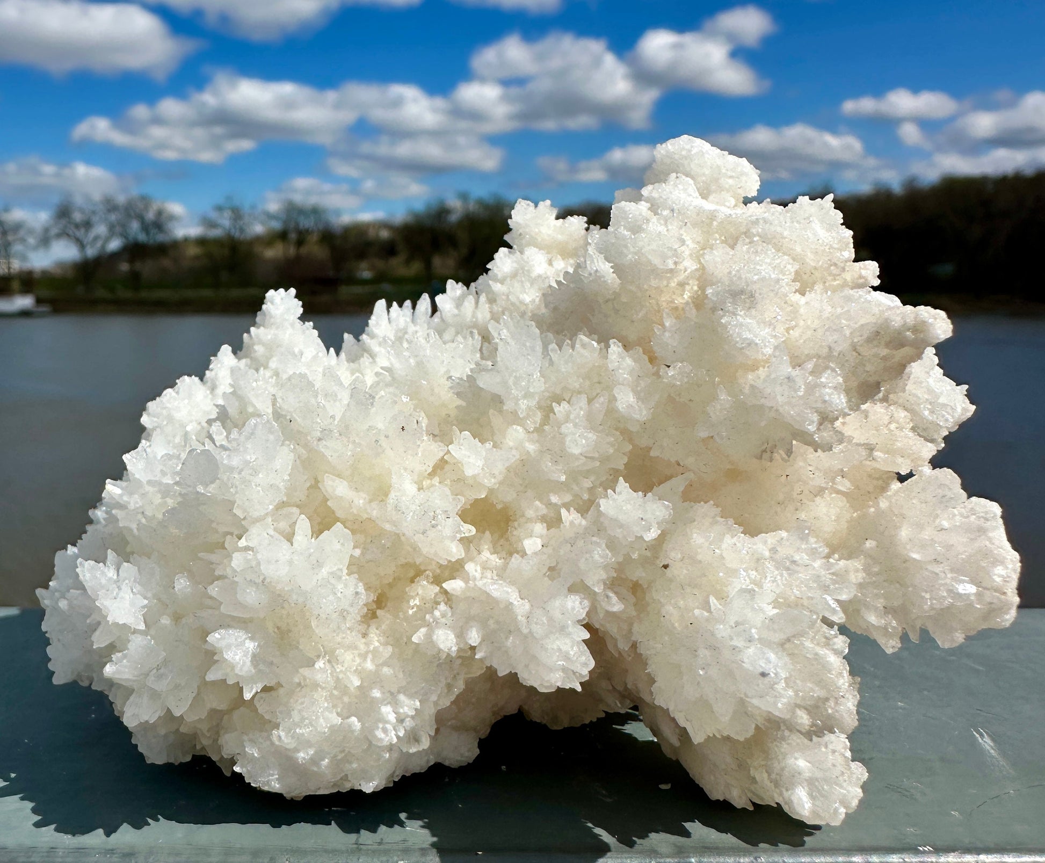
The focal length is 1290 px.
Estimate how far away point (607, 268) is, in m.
0.17
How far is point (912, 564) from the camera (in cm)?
16.6
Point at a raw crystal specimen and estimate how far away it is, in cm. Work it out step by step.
Position in the image: (544, 511)
Endpoints: (47, 613), (969, 408)
Size in pixels = sqrt((969 - 47)^2 + (613 - 408)^2) = 945 px
True size ≈ 12.0 cm
Depth = focal length * true size / size in pixels = 1290 * 12.0 / 945 = 16.4 cm
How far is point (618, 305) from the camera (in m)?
0.17
